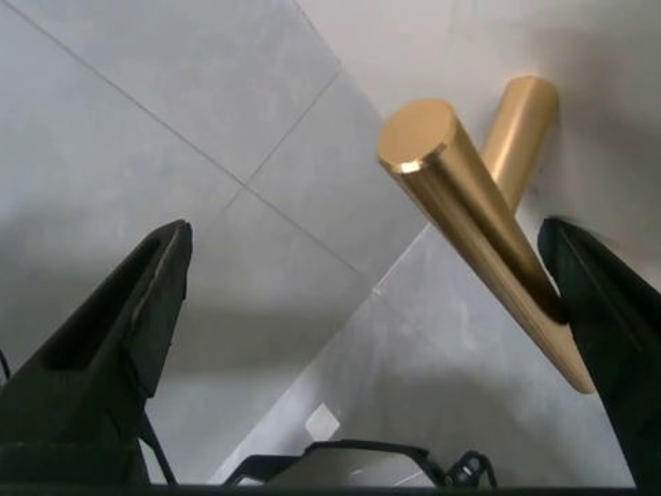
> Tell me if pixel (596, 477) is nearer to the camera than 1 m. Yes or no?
yes
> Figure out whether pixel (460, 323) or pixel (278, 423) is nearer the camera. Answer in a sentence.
From the camera's viewpoint, the closer of pixel (278, 423) and pixel (460, 323) is pixel (460, 323).
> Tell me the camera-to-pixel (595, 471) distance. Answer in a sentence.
Relative to the camera, pixel (595, 471) sits at a depth of 0.584 m.
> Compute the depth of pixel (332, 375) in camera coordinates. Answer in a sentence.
The z-distance from the camera to pixel (332, 375) is 0.907 m.
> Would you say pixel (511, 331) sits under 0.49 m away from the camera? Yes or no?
no
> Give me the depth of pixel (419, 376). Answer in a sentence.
From the lens, pixel (419, 376) is about 0.788 m away.
